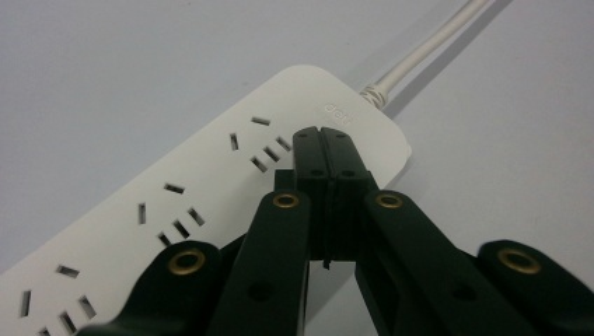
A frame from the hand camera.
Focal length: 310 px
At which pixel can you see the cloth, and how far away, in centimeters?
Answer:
Can't see any cloth
Checking: how far is the surface at x=381, y=255 from my camera right now in centimeters? Digits only.
Answer:
6.9
Tell me which of the surface at x=569, y=94 and the surface at x=371, y=115 is more distant from the lens.
Answer:
surface at x=569, y=94
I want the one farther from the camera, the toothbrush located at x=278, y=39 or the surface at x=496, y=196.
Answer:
Not found
Where in the image do you see a power strip, and how far from the camera (in centimeters)?
Answer:
x=203, y=189, 11.3 cm
